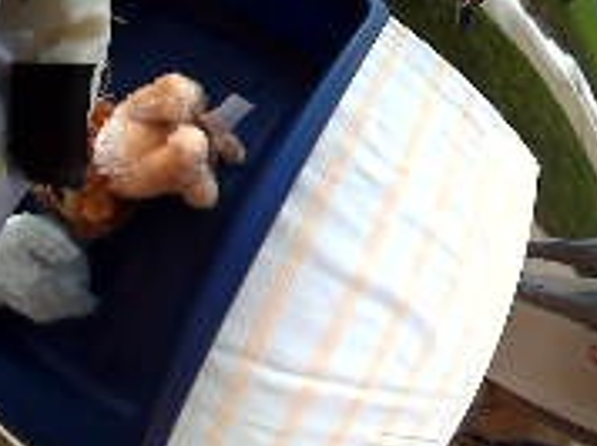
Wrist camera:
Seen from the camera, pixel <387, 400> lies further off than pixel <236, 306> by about 4.0 centimeters.
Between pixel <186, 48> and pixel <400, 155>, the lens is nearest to pixel <186, 48>.
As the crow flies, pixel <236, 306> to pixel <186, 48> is 22.6 centimeters.
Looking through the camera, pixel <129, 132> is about 12.3 centimeters away.
